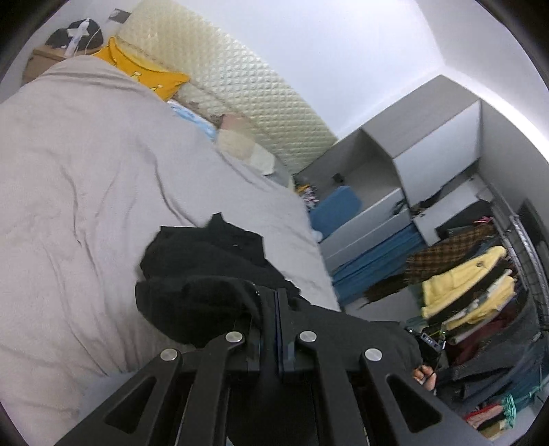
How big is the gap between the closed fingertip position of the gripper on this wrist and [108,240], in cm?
43.2

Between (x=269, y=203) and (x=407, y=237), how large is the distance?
1.688 m

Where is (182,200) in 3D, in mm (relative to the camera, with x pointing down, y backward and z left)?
(-122, -622, 286)

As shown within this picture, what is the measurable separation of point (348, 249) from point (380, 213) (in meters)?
0.561

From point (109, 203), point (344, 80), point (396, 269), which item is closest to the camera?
point (109, 203)

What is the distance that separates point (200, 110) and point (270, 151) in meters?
0.591

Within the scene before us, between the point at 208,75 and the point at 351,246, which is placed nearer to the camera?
the point at 208,75

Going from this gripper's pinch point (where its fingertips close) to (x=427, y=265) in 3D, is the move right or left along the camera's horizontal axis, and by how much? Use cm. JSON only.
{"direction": "right", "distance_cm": 95.3}

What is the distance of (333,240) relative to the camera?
1.858m

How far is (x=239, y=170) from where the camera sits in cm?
100.9

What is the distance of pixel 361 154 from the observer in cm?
164.1

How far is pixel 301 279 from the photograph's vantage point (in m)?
0.891

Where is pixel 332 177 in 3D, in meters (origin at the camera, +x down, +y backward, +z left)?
(-0.563, -1.826, -0.553)

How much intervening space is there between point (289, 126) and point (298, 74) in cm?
39.0

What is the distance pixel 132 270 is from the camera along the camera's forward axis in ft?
1.256

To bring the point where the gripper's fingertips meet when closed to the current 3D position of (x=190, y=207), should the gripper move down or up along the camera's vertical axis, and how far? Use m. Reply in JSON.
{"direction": "up", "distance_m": 0.138}

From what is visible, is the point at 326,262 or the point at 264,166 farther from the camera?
the point at 326,262

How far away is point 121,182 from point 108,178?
0.140 feet

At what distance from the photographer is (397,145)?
1152mm

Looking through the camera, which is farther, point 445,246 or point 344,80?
point 344,80

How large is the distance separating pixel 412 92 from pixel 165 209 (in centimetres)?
192.5

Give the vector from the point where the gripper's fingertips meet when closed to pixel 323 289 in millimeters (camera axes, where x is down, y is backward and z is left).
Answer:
(228, -920, -266)

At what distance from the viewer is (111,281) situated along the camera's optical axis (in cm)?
33.1

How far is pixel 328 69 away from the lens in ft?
3.484

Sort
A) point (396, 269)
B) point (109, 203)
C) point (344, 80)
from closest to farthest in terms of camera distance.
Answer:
1. point (109, 203)
2. point (344, 80)
3. point (396, 269)

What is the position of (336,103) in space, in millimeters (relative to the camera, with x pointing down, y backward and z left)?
(-1026, -1293, -482)

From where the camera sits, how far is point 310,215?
4.863 feet
